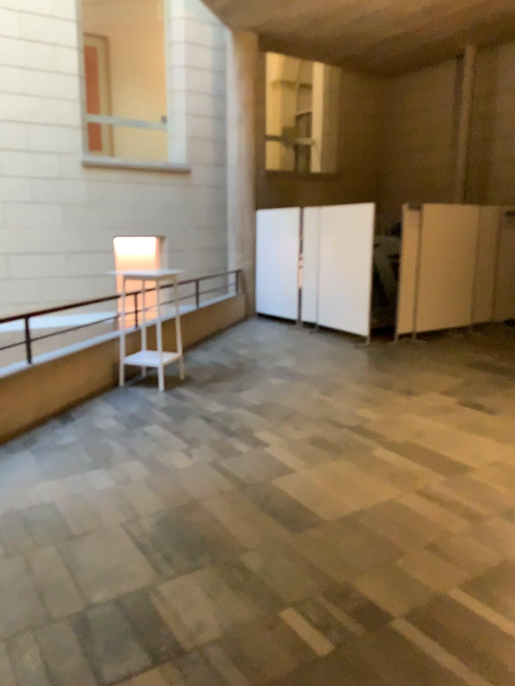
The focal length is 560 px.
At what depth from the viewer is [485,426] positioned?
4512 mm

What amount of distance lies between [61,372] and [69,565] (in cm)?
237

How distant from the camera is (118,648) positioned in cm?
215

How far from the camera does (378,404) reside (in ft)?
16.4

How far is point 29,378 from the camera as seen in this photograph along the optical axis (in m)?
4.50

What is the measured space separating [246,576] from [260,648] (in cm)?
46

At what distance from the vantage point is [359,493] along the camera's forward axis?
342cm

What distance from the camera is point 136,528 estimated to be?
3006mm

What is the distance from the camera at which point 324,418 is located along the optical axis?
468cm

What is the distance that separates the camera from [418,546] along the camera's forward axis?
2.86 metres

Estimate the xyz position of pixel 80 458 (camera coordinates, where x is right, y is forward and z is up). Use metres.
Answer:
(-1.22, 3.88, -0.85)

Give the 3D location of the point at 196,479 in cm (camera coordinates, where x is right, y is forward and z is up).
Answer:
(-39, 358, -92)

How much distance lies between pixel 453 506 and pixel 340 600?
1.14 m

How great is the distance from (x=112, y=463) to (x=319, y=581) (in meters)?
1.78

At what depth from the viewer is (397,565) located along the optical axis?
2703 millimetres

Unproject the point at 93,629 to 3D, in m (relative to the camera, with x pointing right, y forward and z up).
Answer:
(-0.66, 2.26, -1.19)

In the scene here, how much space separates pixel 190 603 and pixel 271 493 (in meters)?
1.07

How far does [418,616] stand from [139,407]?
3137 millimetres
